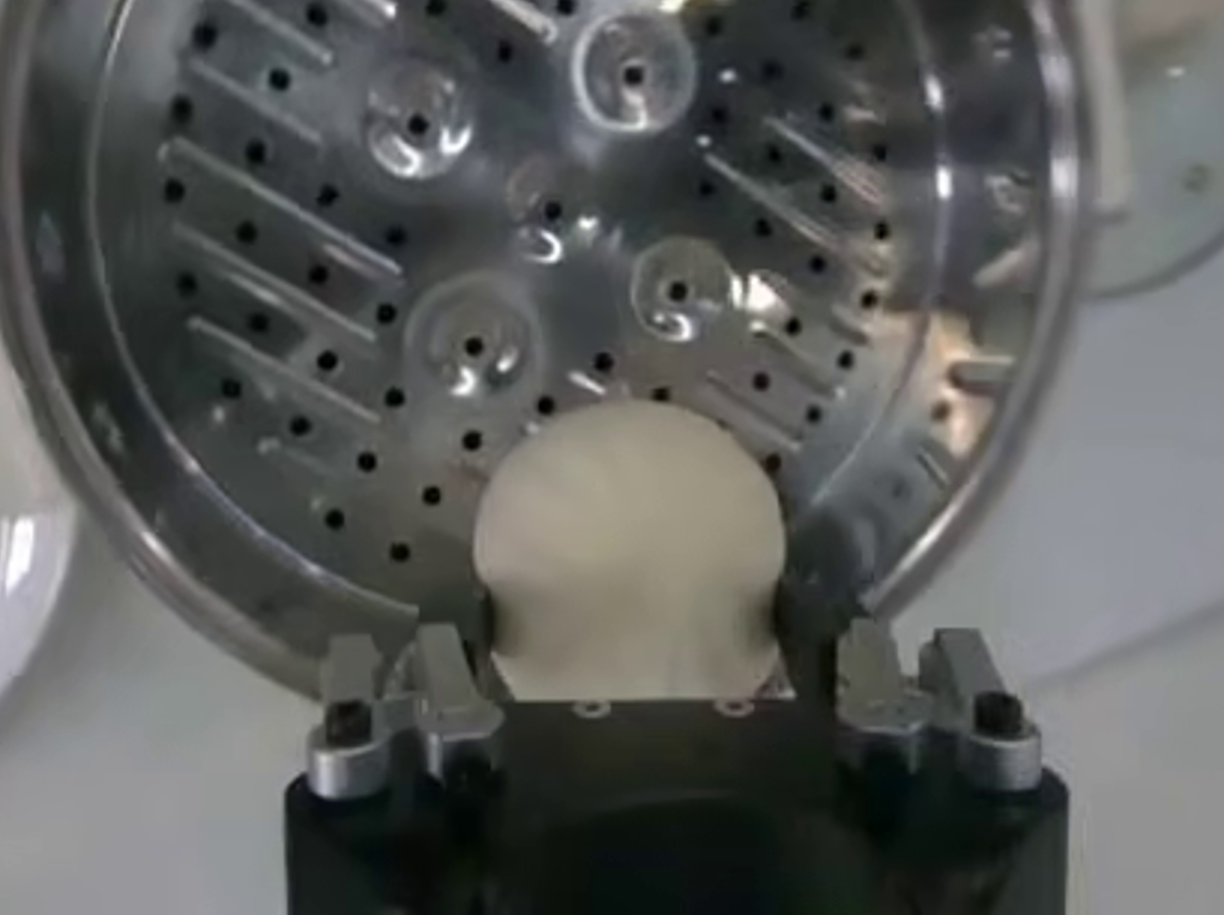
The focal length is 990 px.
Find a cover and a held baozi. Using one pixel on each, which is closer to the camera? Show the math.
Cover: pixel (1189, 22), depth ≈ 46.0 cm
Held baozi: pixel (626, 548), depth ≈ 23.2 cm
Depths: 23.2 < 46.0
Answer: held baozi
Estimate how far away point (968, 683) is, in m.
0.163
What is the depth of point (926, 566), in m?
0.295
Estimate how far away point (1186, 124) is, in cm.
53.4
